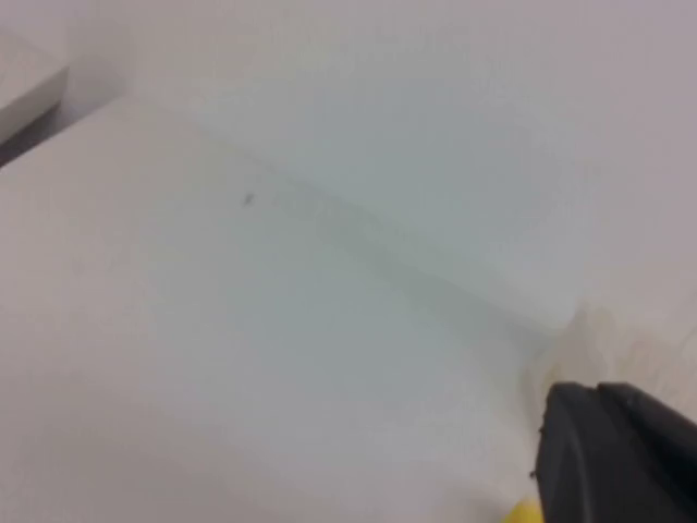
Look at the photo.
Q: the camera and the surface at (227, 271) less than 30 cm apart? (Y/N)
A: N
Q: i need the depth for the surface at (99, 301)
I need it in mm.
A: 365
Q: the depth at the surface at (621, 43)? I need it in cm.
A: 44.4
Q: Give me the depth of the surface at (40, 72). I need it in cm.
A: 51.8
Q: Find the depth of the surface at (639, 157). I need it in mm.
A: 475
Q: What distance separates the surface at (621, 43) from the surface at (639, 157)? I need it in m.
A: 0.082
